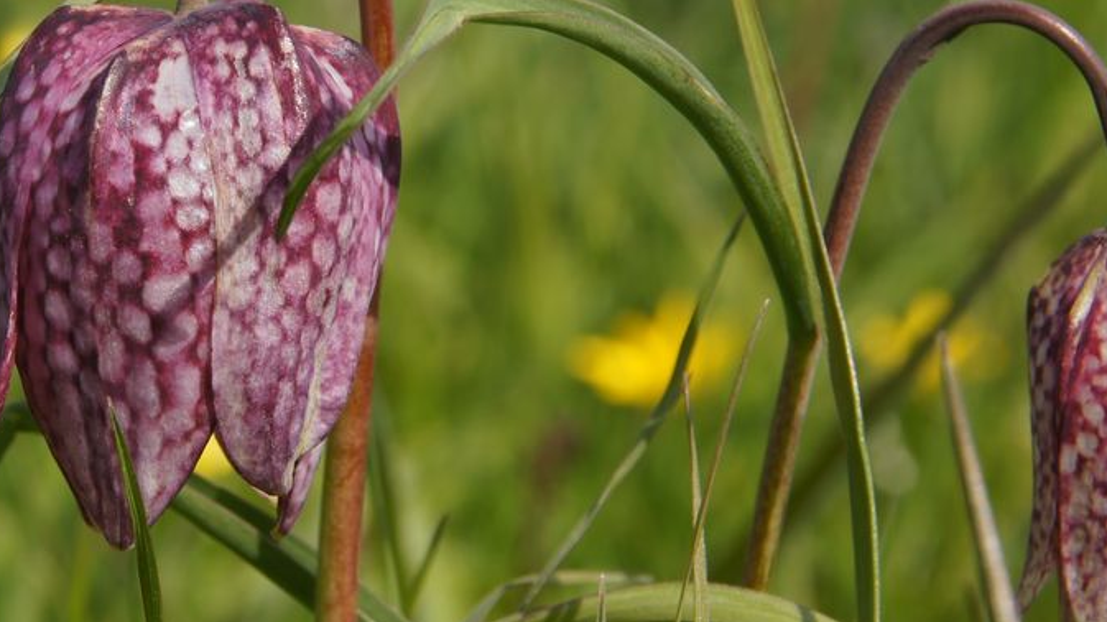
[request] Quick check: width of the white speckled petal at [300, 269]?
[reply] 0.5 inches
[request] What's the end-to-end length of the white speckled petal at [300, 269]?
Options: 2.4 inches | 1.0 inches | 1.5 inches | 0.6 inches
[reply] 1.5 inches
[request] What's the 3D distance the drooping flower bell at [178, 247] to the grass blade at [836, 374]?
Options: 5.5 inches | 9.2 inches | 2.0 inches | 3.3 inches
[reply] 2.0 inches
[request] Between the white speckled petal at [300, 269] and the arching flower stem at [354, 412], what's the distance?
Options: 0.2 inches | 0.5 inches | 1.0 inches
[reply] 1.0 inches
